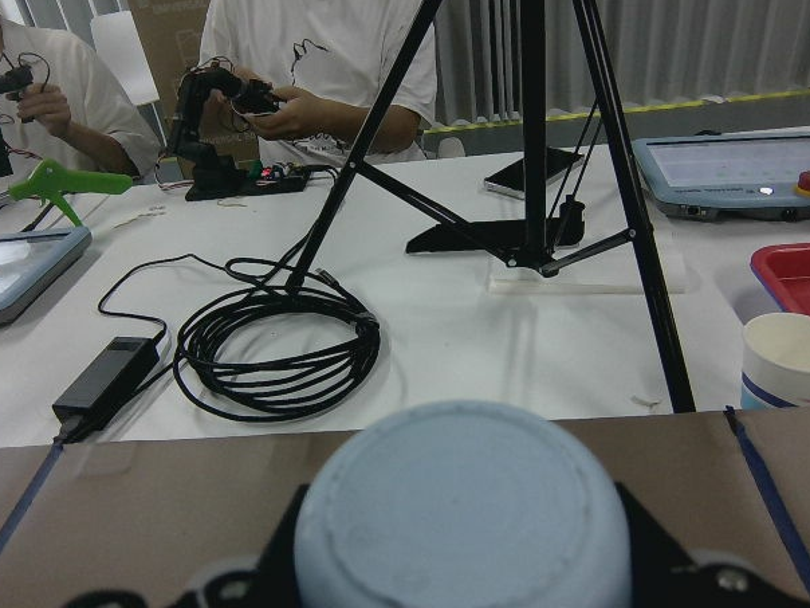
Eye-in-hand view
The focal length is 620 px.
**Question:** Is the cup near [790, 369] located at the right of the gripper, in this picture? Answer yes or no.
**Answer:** Yes

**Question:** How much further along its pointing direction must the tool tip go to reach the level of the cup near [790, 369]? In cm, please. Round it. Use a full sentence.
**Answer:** Looking down the gripper's axis, the fingertips are behind the cup near [790, 369] by 28 cm.

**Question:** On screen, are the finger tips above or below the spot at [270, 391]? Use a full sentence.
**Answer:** The finger tips appear below the spot at [270, 391] in the picture.

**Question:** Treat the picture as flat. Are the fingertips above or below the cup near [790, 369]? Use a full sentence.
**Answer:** The fingertips appear below the cup near [790, 369] in the picture.

